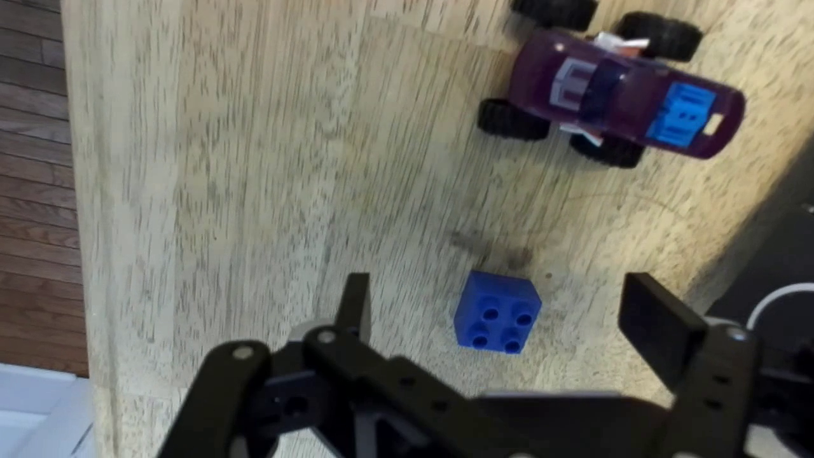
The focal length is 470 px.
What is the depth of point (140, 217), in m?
0.202
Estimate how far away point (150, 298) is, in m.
0.221
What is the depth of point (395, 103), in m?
0.186
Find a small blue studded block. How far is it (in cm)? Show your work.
Pixel: (498, 311)
Endpoints: (456, 306), (535, 320)
Apparent size = sqrt((535 - 456)**2 + (320 - 306)**2) = 80 px
True size ~ 3.7 cm
Depth = focal length * true size / apparent size = 470 * 3.7 / 80 = 21.7 cm
